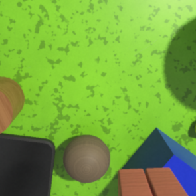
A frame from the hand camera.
the phone at (10,193)/the block at (183,169) closer to camera:
the block
camera-to-ball at (86,158) distance:
8.7 inches
point (27,177) camera range:
10.1 inches
